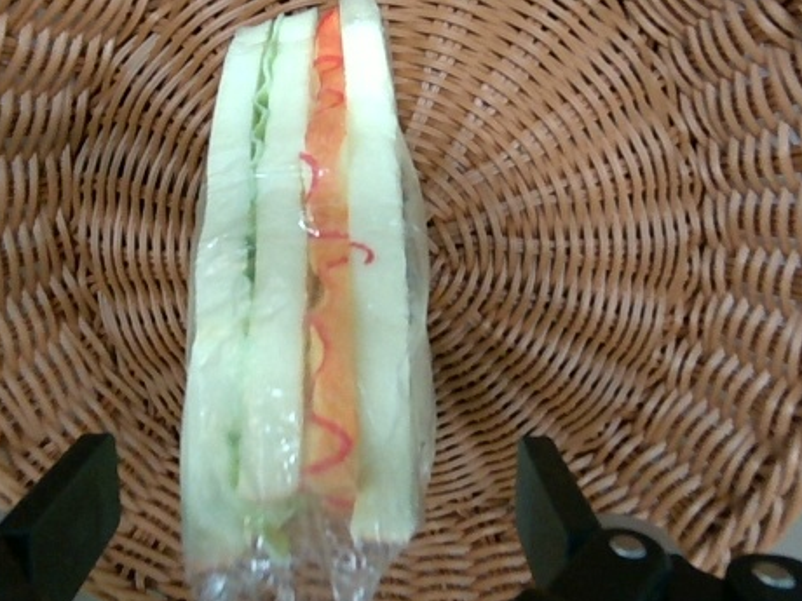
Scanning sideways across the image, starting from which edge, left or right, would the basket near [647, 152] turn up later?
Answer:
left
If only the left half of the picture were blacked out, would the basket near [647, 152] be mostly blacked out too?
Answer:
no
